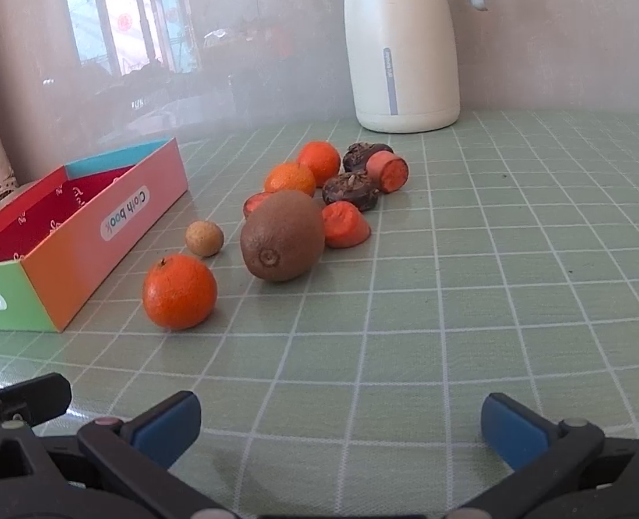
Taking depth into account, pixel 280,98 and pixel 42,449 are 60.9 centimetres apart.
Of pixel 542,33 and pixel 37,80, the shallower in depth is pixel 542,33.
The range from the camera to pixel 501,421 is 10.9 centimetres.
The z-distance from the camera to pixel 42,449 is 6.6 centimetres.
Pixel 606,122 appears at a camera distance of 45.0 centimetres.
Pixel 280,98 sits 61.0 centimetres from the camera.
